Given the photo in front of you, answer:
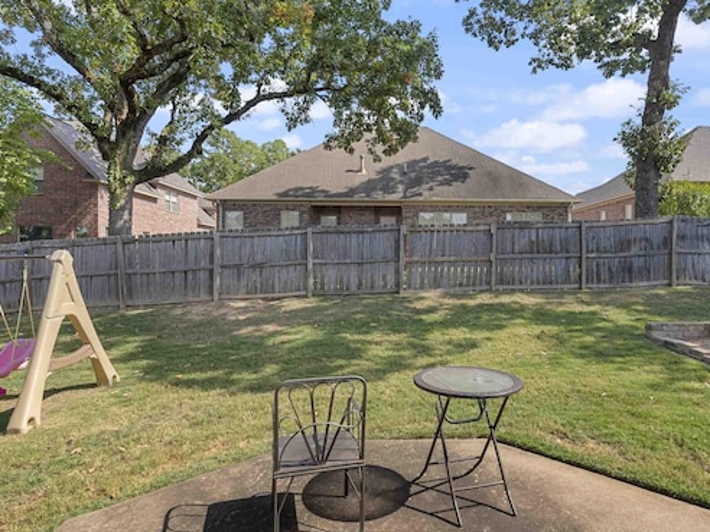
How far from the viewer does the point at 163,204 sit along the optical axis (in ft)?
89.0

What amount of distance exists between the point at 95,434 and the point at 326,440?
3095 mm

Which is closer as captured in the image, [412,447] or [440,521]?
[440,521]

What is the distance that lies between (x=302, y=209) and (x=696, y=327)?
48.7 ft

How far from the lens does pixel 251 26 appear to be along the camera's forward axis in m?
11.9

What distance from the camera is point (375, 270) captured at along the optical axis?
39.1ft

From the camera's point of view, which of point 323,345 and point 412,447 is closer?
point 412,447

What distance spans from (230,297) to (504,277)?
7.01 m

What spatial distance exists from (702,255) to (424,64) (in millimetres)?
9383

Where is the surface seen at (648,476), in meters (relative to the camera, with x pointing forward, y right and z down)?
(3.42, 2.29, 1.64)

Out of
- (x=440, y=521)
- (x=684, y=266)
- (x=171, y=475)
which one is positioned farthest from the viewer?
(x=684, y=266)

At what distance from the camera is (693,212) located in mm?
15139

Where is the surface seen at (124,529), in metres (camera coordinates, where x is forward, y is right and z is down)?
(3.20, -1.52, 1.76)

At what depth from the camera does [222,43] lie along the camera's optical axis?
12583 millimetres

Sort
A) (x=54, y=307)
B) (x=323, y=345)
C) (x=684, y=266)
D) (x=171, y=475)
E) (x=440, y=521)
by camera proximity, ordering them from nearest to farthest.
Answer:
(x=440, y=521) → (x=171, y=475) → (x=54, y=307) → (x=323, y=345) → (x=684, y=266)

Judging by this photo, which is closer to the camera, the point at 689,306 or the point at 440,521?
the point at 440,521

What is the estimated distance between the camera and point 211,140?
2520cm

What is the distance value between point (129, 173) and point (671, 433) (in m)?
15.1

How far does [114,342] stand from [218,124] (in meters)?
8.07

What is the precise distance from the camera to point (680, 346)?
21.5 ft

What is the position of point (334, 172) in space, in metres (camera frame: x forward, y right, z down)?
(20.53, -0.86, -4.08)

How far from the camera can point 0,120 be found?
1294 centimetres

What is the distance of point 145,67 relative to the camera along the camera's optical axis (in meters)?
14.0
